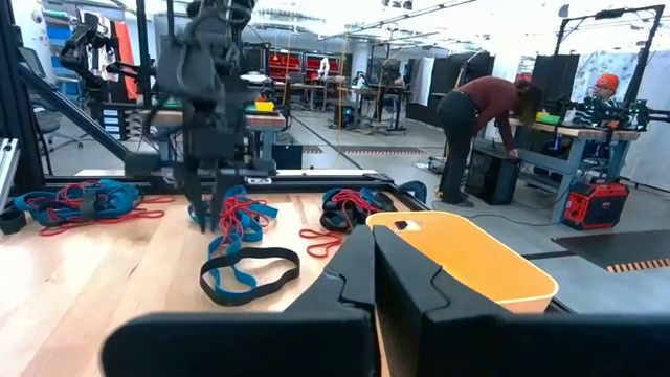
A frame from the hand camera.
the yellow rounded plastic tub near (483,263) side relative to gripper (left/right): Right
EE vertical move in image to aim at the yellow rounded plastic tub near (483,263): Down
forward distance from fingertips along the gripper's axis to the yellow rounded plastic tub near (483,263): 27.0 cm
